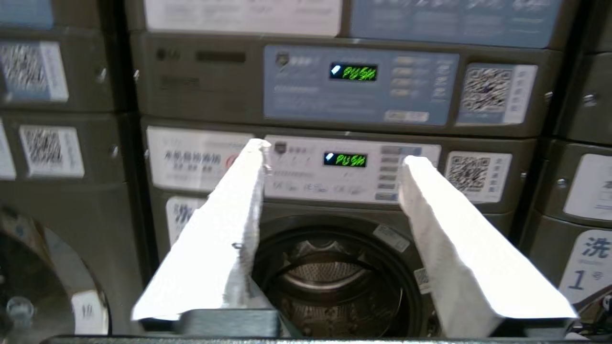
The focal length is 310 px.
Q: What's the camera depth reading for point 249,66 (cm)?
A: It's roughly 43.3 centimetres from the lens.
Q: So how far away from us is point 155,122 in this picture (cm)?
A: 47.3 centimetres, roughly.
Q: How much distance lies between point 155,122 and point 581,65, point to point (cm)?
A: Around 62.4 centimetres, point to point.
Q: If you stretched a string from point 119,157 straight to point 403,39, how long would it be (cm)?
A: The distance is about 47.0 centimetres.
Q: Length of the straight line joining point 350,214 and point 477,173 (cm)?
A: Estimated: 20.0 centimetres.
